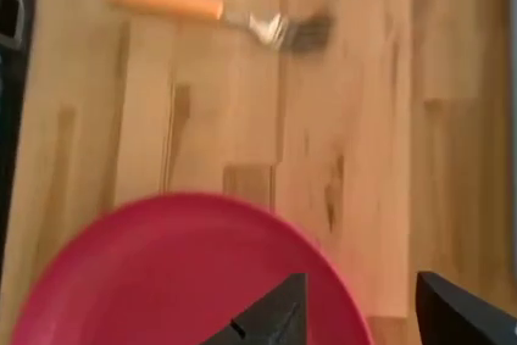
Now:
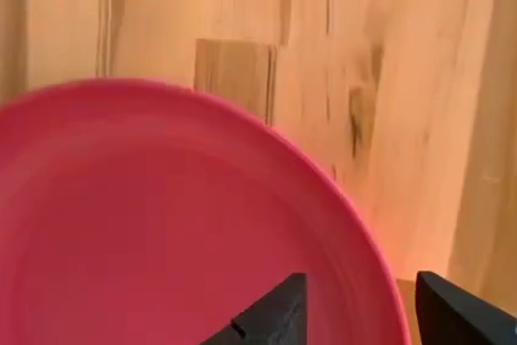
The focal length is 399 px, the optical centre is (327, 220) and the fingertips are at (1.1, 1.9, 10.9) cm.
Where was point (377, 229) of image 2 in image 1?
[351, 281]
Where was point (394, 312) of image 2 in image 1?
[365, 344]
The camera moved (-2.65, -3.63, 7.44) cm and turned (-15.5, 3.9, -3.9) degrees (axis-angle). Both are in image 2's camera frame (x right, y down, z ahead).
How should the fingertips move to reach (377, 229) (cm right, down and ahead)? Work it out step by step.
Match in image 1: (351, 281)
Lens distortion: small
With the camera's turn undone = (351, 281) rotated by (15.5, -3.9, 3.9) degrees = (323, 173)
Disparity in y = 173 - 229 = -56 px
Pixels from centre = 173 - 220 = -47 px
Depth = (focal length · move down - pixels from centre · move ahead) / disparity = (399 · (-3.63) - (-47) · 7.44) / (-56) = (-1448.37 - (-349.68)) / (-56) = -1098.69 / (-56) = 19.6 cm
Right of the camera = (x - centre x) · depth / focal length = (377 - 327) · 19.6 / 399 = 2.5 cm
Down from the camera = (y - centre y) · depth / focal length = (229 - 220) · 19.6 / 399 = 0.4 cm
Offset = (right, down, depth) - fingertips = (2.5, 0.4, 19.6) - (1.1, 1.9, 10.9) = (1.4, -1.5, 8.7) cm
Between the fingers? no
